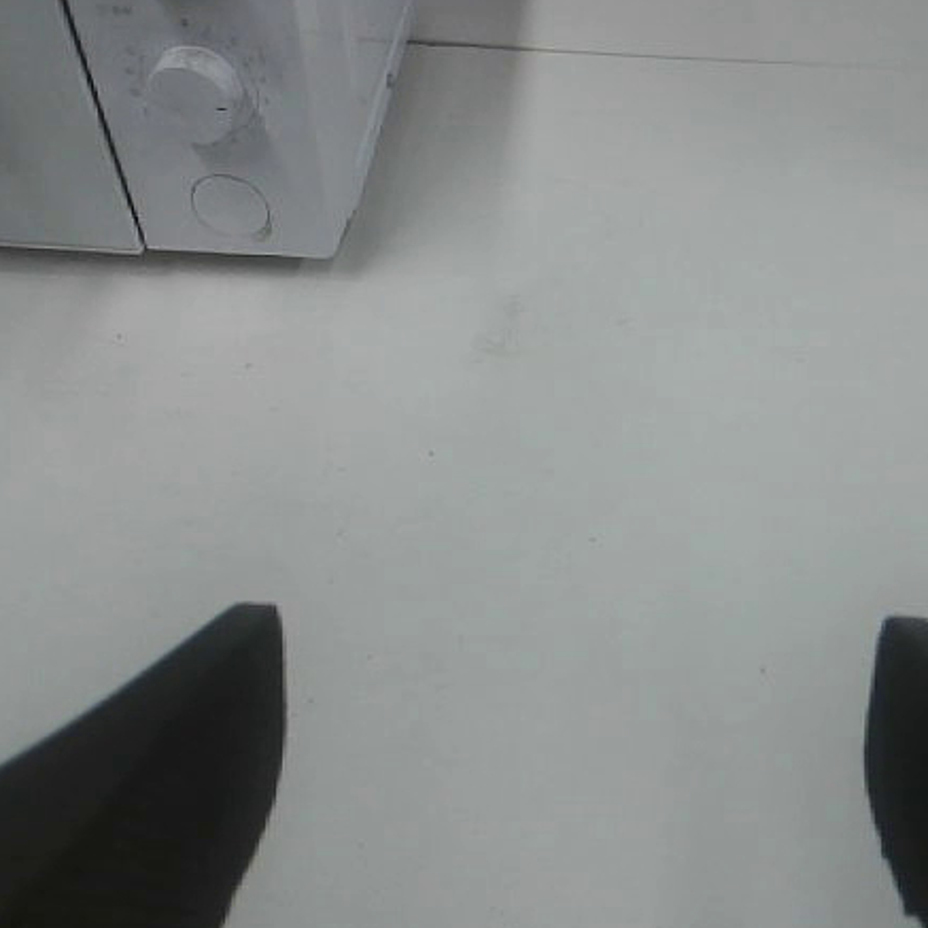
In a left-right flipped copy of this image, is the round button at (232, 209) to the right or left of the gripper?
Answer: right
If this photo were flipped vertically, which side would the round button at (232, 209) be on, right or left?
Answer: left
